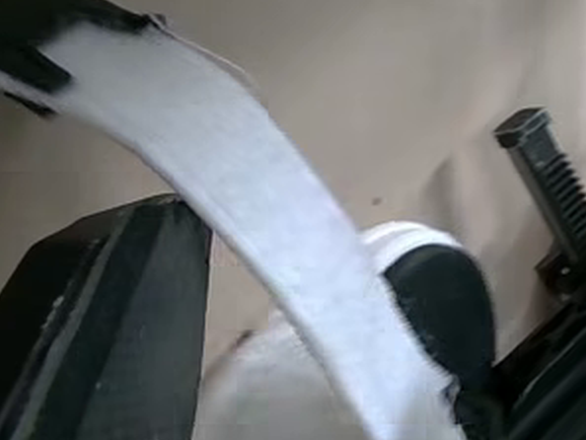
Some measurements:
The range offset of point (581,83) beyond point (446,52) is 0.09 metres.
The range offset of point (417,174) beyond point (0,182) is 0.10 metres.
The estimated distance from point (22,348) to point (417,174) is 0.15 metres.
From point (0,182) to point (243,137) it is 0.04 metres.
